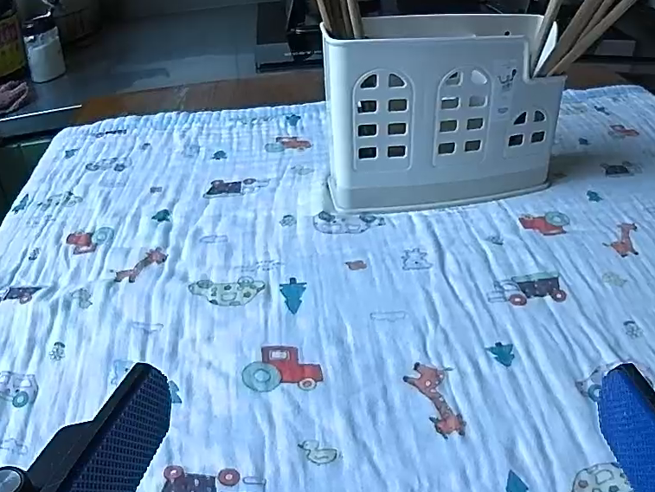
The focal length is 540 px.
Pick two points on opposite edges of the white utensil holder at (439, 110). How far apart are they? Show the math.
Actual span ≈ 15.6 cm
Edges: (442, 15), (449, 205)
Apparent span = √((449 − 442)² + (205 − 15)²) = 190 px
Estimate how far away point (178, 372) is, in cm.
29.0
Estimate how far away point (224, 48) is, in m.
0.824
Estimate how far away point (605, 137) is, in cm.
55.6
